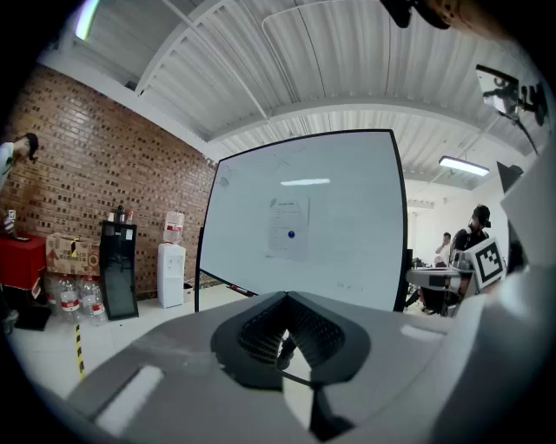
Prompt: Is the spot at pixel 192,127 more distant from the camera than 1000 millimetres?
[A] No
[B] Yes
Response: B

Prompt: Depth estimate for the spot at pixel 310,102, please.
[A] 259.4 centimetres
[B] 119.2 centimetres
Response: B

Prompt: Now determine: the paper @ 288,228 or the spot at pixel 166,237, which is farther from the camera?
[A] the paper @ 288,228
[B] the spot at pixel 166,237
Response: B

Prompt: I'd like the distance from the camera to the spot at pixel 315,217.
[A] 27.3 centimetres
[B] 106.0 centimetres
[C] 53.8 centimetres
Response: C

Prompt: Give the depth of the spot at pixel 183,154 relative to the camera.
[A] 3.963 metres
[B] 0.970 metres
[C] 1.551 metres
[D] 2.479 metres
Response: C

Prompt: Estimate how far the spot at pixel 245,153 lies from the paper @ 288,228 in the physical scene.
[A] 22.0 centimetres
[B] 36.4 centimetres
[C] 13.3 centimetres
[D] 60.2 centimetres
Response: D

